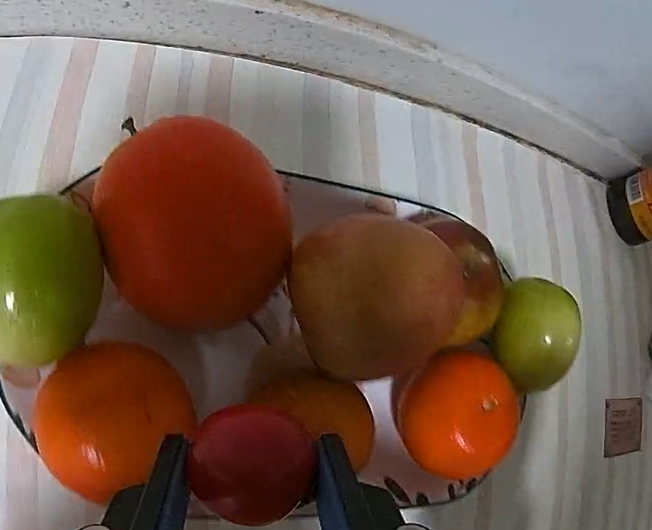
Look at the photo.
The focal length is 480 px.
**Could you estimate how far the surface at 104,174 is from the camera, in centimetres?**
Around 15.4 cm.

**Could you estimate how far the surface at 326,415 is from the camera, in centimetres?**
Around 17.2 cm.

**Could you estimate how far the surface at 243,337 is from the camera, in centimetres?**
Around 21.8 cm.

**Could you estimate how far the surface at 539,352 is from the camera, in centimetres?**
Around 21.9 cm.

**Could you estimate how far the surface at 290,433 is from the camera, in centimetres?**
Around 10.7 cm.

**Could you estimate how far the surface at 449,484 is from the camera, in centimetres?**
Around 22.5 cm.

